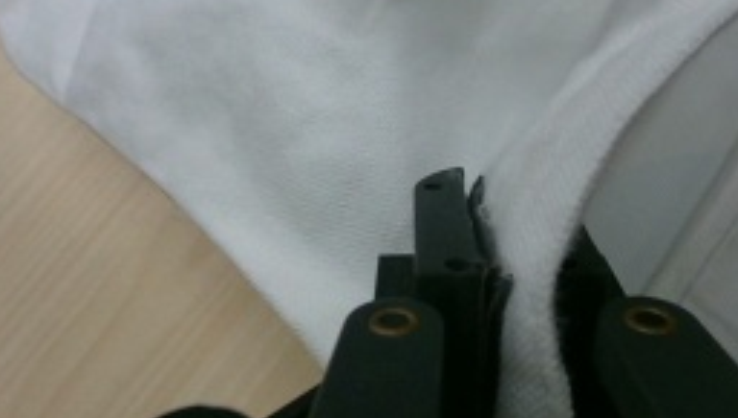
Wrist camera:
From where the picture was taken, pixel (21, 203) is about 11 inches away.
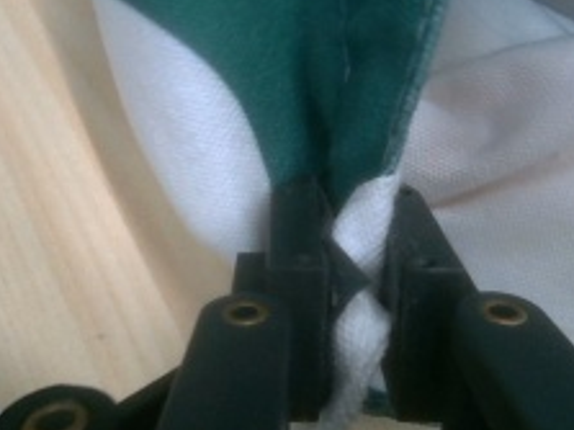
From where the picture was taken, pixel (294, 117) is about 4 inches away.
